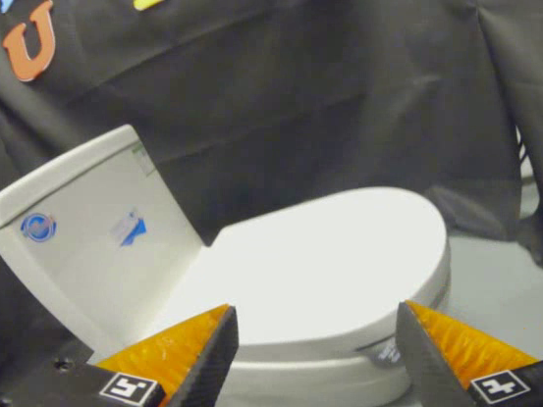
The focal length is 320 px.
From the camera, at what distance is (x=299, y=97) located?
3.263ft

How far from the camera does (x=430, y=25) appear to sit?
70.3 centimetres

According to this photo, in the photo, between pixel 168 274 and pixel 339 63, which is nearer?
pixel 168 274

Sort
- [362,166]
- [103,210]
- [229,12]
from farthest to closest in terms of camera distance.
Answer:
[362,166] → [229,12] → [103,210]

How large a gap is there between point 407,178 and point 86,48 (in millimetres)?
1329

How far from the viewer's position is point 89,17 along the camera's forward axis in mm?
804

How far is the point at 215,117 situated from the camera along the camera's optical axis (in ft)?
3.485

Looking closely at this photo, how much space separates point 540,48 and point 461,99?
0.384 metres

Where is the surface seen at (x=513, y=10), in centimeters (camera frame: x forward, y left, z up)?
(42.0, -53.2, 51.0)

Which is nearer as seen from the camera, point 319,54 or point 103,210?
point 103,210

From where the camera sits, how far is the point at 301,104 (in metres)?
1.007

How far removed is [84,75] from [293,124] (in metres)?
0.839

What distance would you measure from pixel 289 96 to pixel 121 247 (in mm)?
768

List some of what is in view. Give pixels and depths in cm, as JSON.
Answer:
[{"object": "toilet tank", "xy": [90, 239], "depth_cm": 45.1}]

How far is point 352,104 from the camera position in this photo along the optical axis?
38.68 inches

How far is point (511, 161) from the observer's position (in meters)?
0.826

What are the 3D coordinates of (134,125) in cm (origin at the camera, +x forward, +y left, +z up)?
(107.9, 52.8, 32.4)

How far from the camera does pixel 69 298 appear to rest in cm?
37.7
